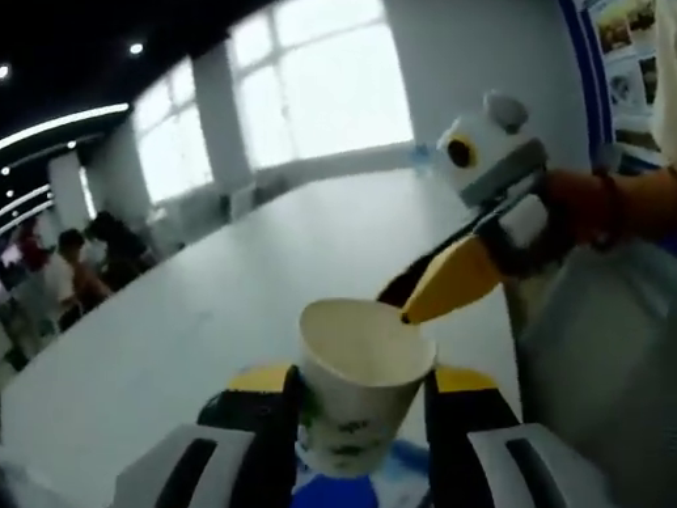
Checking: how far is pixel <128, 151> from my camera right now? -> About 358.7 cm.
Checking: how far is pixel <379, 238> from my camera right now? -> About 74.0 cm.
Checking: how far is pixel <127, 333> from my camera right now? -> About 52.4 cm.
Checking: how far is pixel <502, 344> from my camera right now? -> About 30.3 cm.
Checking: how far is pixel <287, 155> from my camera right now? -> About 274.0 cm.
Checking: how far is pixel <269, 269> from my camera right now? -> About 70.9 cm.
